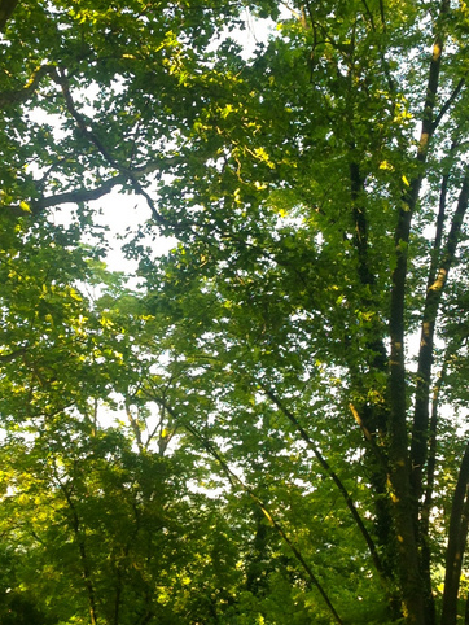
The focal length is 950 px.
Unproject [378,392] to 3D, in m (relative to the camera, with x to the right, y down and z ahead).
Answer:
(2.18, 1.22, 14.54)

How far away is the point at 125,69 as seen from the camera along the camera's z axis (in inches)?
509

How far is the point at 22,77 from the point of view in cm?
1306

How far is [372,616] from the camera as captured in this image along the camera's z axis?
15.7 metres

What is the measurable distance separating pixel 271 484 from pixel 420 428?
2605mm

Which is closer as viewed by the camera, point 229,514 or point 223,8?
point 223,8

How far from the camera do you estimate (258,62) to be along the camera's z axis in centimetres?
1324

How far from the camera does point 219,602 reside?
57.6 ft

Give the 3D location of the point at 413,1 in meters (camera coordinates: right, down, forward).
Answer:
(3.03, -5.26, 16.73)

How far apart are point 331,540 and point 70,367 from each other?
571 cm

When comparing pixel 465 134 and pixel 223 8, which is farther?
pixel 465 134

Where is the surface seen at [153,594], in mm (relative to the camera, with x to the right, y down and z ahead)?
(-1295, 4509, 14944)

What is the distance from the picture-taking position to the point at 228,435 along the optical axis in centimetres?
1592

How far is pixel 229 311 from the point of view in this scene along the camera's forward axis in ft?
45.7

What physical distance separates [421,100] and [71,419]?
799 centimetres

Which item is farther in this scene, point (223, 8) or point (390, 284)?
point (390, 284)

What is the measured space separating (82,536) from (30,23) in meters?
7.66

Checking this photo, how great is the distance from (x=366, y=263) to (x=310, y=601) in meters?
5.72

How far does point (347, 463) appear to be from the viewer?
15680 mm

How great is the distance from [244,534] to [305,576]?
137 centimetres

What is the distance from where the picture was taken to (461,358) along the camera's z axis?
1313cm
